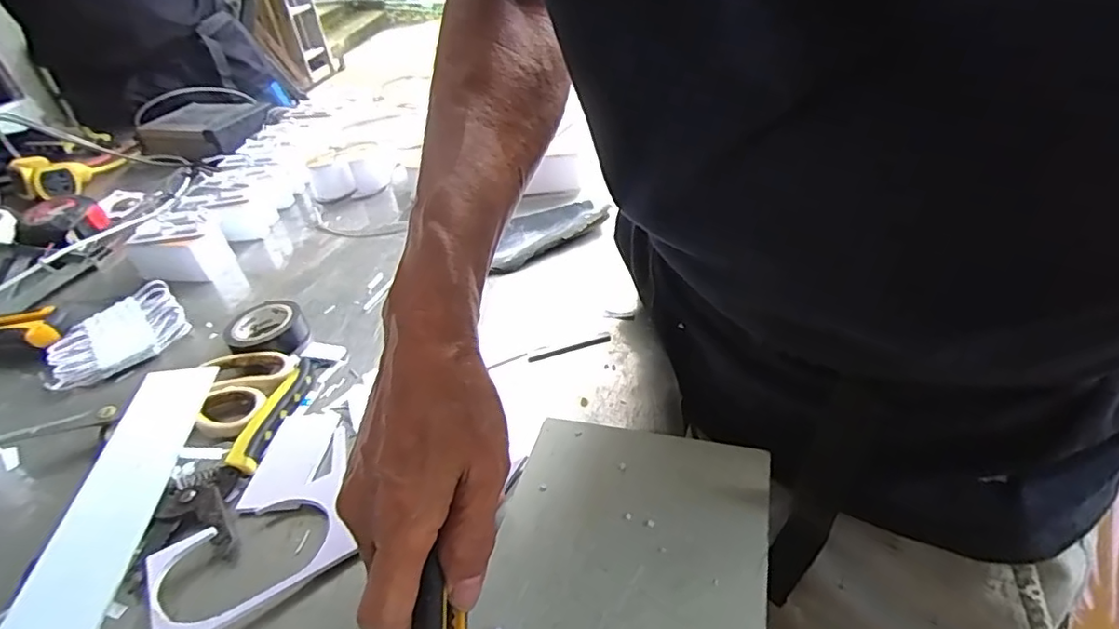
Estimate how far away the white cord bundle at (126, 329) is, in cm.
50.8
